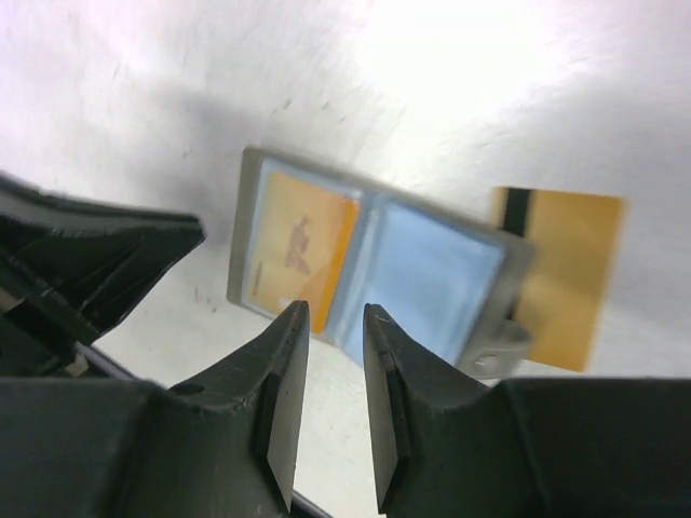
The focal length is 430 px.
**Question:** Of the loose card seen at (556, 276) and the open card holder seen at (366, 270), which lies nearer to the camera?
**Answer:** The loose card

